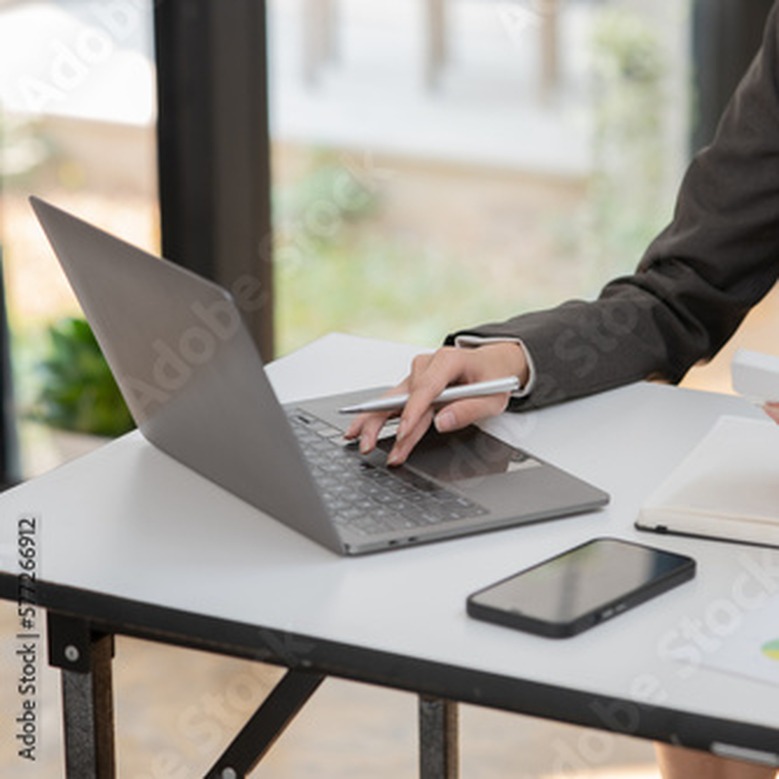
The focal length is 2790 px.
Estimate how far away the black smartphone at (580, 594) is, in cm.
183.1
